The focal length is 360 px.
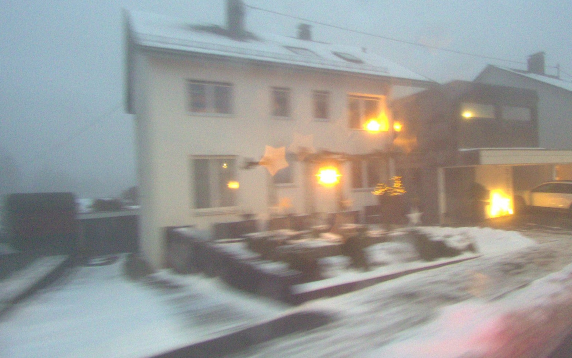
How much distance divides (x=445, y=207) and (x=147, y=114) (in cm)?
1261

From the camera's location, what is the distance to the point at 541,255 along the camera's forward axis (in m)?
7.95

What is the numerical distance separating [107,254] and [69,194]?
4.16 meters

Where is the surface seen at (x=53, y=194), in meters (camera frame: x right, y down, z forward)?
(-13.36, 0.90, 21.41)

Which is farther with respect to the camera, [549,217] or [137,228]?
[137,228]

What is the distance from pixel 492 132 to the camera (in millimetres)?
15042

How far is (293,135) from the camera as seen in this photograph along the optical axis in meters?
15.7

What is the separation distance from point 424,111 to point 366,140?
288cm

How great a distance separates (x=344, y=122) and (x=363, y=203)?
12.3ft

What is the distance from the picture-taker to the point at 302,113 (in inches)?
629

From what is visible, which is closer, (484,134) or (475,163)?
(475,163)

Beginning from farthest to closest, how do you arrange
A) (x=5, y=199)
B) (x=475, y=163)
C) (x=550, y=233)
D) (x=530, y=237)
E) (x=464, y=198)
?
(x=5, y=199) > (x=464, y=198) > (x=475, y=163) > (x=550, y=233) > (x=530, y=237)

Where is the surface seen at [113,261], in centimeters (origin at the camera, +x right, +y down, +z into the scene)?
(-893, 411, 1910)

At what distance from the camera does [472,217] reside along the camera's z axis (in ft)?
52.0

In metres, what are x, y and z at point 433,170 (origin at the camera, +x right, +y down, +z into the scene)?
(6.33, -0.35, 15.42)

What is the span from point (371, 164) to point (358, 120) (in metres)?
2.49

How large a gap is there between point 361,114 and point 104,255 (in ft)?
57.5

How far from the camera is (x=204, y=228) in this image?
13976 millimetres

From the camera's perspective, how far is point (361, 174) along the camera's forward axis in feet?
66.1

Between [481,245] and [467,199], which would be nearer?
[481,245]

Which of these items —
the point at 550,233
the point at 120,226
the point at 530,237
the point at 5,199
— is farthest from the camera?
the point at 120,226

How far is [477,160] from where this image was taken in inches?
533

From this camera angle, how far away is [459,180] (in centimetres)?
1601
